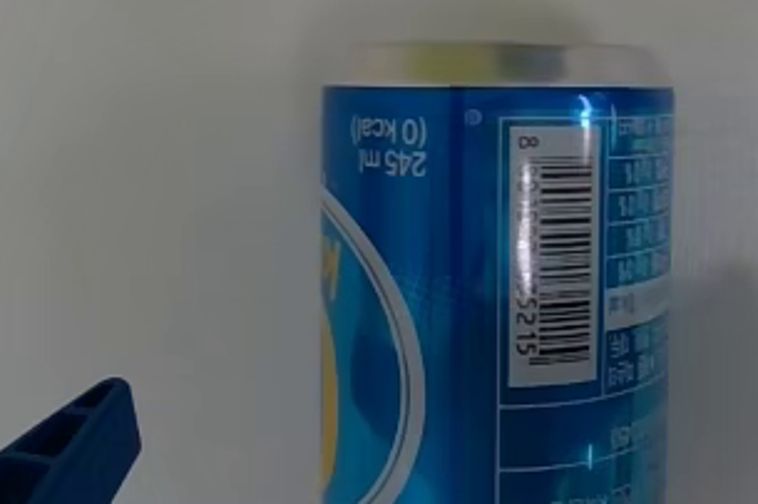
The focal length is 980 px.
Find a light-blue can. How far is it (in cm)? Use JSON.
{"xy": [498, 465], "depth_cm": 12.6}
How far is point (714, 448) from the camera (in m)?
0.173
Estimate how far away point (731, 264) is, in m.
0.172
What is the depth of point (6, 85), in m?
0.174
